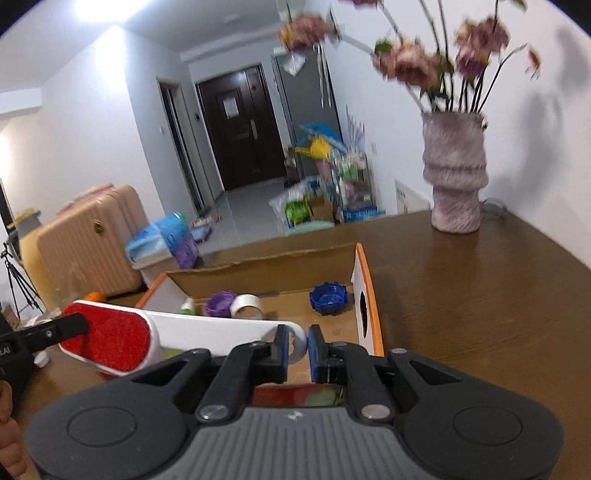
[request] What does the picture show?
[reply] It shows a black gripper at a brown table with an open box, a red-padded brush and a vase of flowers, in a home with a hallway behind.
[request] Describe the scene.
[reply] A black gripper reaches over a brown table holding an open cardboard box with a few small round items inside, and a white-handled brush with a red pad is in front of the box. A vase of pink flowers stands on the right side of the table. Behind it are a pink suitcase, assorted clutter and a dark door at the end of a hallway.
[request] Checking: how far is the spot at pixel (x=97, y=209) from my camera right now? (in millimeters) Leave out the unit.
[reply] 443
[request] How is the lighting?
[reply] The room is lit well enough to see clearly, with a bright glare on the ceiling at the upper left.
[request] Compute the depth of the brown wooden tabletop near (x=480, y=295) in camera coordinates. (in millimeters) Leave out the unit.
[reply] 324
